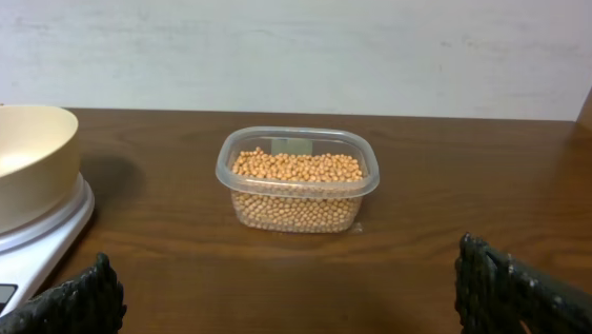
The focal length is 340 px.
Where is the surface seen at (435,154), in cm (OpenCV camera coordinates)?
(20.6, -1.9, 51.7)

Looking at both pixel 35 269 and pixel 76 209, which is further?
pixel 76 209

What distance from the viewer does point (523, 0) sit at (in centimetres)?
53.8

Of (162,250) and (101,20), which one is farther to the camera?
(101,20)

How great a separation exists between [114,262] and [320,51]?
43.4 cm

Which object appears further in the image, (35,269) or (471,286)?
(35,269)

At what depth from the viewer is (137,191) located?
400 mm

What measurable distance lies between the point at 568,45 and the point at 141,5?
695 mm

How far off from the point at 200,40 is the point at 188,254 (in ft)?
1.22

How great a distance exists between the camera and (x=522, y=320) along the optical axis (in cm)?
6.9

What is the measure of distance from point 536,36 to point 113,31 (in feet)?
2.27

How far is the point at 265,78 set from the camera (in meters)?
0.59

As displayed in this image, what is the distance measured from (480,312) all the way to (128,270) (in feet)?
0.98

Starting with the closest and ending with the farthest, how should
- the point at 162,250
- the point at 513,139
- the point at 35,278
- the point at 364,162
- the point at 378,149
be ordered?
the point at 35,278
the point at 162,250
the point at 364,162
the point at 378,149
the point at 513,139

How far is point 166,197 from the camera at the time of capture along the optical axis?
39.4 cm

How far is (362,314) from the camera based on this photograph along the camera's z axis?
28.0 cm

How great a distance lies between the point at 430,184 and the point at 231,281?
281mm

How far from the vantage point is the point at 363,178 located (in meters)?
0.34

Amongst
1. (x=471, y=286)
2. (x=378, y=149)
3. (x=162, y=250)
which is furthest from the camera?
(x=378, y=149)

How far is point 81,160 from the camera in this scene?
17.72 inches

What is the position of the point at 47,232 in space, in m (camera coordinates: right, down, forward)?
(-0.227, 0.060, 0.299)

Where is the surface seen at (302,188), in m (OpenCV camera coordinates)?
(0.005, 0.019, 0.309)

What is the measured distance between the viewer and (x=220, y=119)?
1.915 feet
